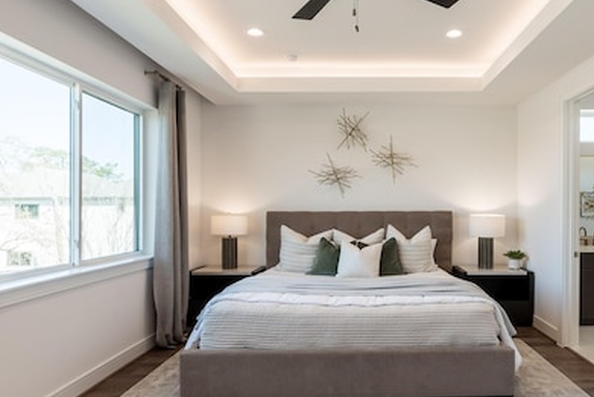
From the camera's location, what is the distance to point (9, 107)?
2.92 metres

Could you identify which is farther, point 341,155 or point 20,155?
point 341,155

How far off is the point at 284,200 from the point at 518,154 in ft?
9.23

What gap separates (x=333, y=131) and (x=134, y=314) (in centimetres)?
283

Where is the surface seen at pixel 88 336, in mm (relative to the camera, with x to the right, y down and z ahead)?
(-1445, 990, 3386)

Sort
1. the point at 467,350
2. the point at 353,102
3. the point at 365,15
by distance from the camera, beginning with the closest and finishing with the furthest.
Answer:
the point at 467,350
the point at 365,15
the point at 353,102

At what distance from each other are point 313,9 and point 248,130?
2.94 metres

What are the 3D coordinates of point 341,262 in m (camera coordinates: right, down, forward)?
(0.45, 0.63, 4.29)

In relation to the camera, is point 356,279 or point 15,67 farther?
point 356,279

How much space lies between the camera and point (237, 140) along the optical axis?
543 centimetres

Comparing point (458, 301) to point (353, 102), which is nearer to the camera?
point (458, 301)

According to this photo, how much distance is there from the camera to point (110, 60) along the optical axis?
12.0 feet

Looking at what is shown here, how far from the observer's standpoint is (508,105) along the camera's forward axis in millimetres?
4986

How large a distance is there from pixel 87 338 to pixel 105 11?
221 centimetres

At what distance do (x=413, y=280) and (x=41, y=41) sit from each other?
119 inches

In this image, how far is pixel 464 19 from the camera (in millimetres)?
3365

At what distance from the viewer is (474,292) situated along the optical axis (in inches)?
124

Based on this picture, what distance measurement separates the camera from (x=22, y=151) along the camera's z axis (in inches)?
118

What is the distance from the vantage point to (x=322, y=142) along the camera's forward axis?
17.3 feet

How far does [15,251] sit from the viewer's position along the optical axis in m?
2.95

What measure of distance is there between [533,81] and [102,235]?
407 cm

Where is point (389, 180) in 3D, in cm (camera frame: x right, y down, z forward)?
(112, -21, 514)

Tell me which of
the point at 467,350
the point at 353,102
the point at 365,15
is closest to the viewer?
the point at 467,350
